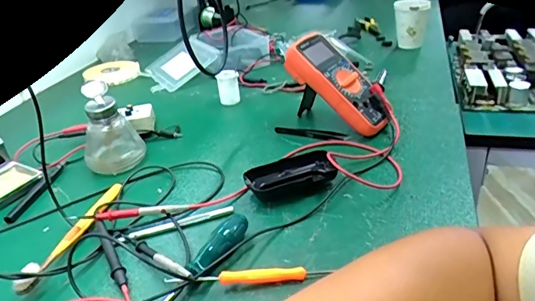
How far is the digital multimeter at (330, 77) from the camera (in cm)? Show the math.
Opposite edges: (288, 47), (376, 135)
Real size across the view ≈ 18.1 cm
Size in pixels = √((376 − 288)² + (135 − 47)²) = 124 px
Focal length ≈ 440 px
Depth = focal length × real size ÷ size in pixels = 440 × 18.1 ÷ 124 = 64.2 cm
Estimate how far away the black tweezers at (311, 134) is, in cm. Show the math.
Opposite edges: (274, 129), (347, 137)
Real size across the view ≈ 10.8 cm
Size in pixels = √((347 − 274)² + (137 − 129)²) = 73 px
Depth = focal length × real size ÷ size in pixels = 440 × 10.8 ÷ 73 = 65.1 cm
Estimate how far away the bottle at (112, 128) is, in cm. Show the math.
Opposite edges: (103, 81), (107, 175)
Real size across the view ≈ 13.0 cm
Size in pixels = √((107 − 103)² + (175 − 81)²) = 94 px
Depth = focal length × real size ÷ size in pixels = 440 × 13.0 ÷ 94 = 60.9 cm
